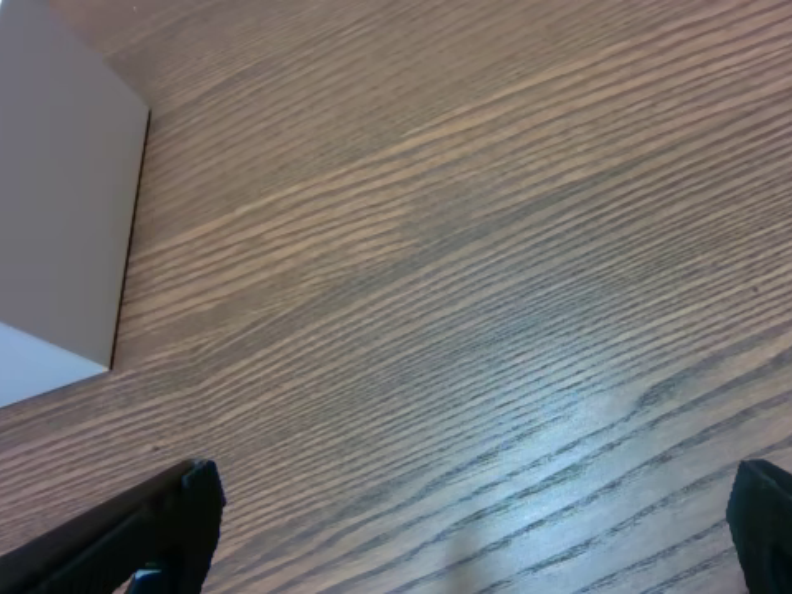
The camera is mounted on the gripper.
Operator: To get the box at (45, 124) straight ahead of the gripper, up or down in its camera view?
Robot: Up
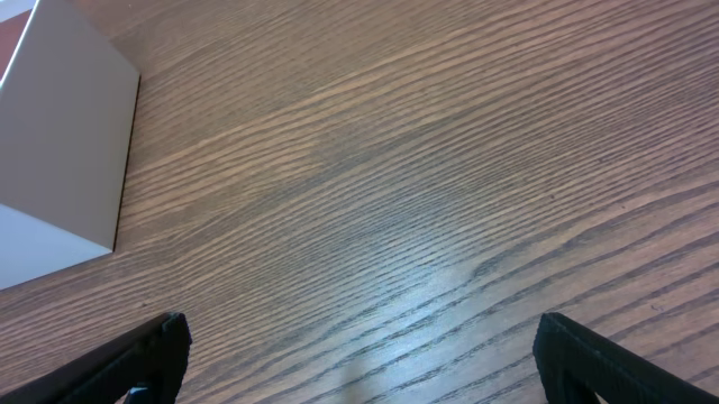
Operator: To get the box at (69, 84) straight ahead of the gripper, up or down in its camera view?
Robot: Up
